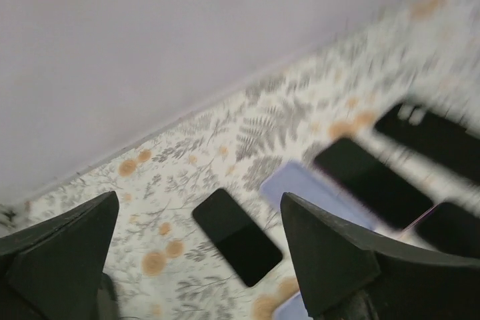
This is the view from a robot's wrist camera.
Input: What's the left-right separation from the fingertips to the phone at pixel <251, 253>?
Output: Right by 7.4 cm
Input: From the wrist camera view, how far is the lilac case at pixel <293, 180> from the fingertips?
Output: 31.3 cm
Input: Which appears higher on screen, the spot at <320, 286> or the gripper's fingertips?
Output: The gripper's fingertips
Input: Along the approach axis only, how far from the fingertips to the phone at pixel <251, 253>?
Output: 7.7 cm
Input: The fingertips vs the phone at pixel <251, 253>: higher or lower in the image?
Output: Higher
